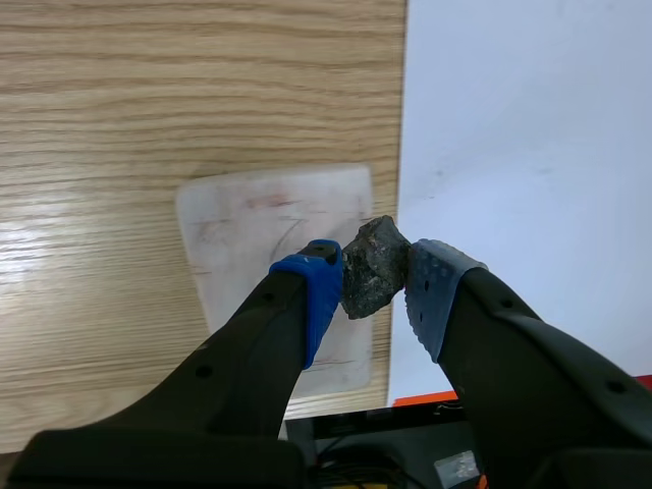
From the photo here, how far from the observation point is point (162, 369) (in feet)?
0.536

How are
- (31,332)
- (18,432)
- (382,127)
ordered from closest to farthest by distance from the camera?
(382,127) < (31,332) < (18,432)

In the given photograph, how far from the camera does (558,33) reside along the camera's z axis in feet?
0.389

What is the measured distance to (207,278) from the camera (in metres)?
0.130

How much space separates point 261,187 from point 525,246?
106 millimetres

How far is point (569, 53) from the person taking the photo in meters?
0.122

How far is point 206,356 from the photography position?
8.3 centimetres

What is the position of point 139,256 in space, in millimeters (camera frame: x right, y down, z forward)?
(-66, 1, 138)

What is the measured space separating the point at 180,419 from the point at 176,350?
0.099 metres

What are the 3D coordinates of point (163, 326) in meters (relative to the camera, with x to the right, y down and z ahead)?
(-0.064, 0.029, 0.154)

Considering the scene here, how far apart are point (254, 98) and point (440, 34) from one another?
57 millimetres

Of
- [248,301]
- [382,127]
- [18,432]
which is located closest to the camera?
[248,301]

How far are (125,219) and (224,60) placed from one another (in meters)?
0.060

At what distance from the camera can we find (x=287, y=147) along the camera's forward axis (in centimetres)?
12.5

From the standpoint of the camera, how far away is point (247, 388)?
0.266 feet

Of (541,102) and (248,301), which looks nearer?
(248,301)

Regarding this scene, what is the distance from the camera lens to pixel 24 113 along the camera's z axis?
11.2 centimetres

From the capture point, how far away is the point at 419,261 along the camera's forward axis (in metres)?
0.133

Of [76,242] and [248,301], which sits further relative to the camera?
[76,242]

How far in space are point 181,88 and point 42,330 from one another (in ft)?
0.349

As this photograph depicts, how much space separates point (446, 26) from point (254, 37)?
2.16 inches

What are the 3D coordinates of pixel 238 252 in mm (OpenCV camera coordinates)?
(-29, 0, 126)
